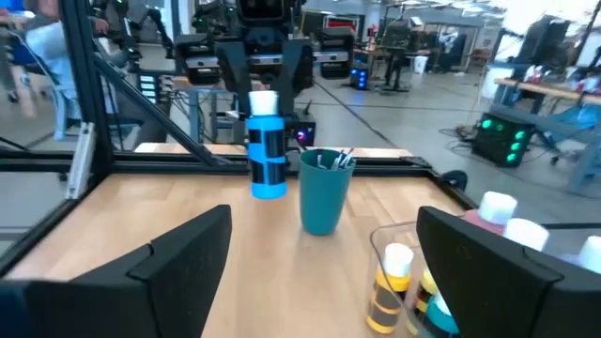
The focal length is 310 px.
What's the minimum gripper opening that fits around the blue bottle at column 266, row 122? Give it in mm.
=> 33 mm
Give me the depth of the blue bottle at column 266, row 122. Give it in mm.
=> 270 mm
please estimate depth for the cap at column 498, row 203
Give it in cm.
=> 28.3 cm
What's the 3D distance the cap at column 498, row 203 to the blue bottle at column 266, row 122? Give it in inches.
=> 8.9 in
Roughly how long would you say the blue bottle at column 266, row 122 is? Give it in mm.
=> 97 mm
